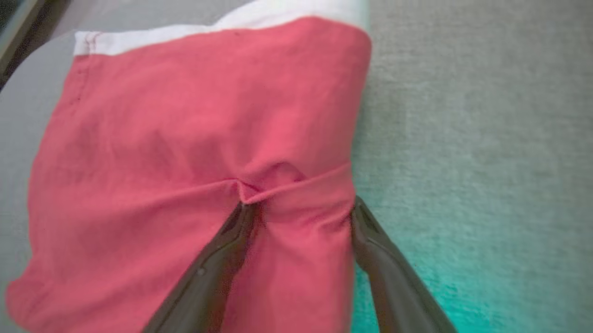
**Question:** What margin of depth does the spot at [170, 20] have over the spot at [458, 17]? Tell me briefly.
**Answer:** Something like 90 millimetres.

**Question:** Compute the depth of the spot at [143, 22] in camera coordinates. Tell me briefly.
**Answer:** Looks like 214 millimetres.

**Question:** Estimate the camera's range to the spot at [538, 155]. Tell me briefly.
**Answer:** It's roughly 81 millimetres from the lens.

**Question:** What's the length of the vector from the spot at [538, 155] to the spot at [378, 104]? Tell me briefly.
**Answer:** roughly 63 millimetres

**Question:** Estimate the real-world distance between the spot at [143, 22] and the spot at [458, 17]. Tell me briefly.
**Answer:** I'd say 263 millimetres.

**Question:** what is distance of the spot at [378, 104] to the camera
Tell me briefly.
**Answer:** The camera is 106 millimetres from the spot at [378, 104].

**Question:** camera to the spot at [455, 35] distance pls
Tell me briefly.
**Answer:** Looks like 103 millimetres.

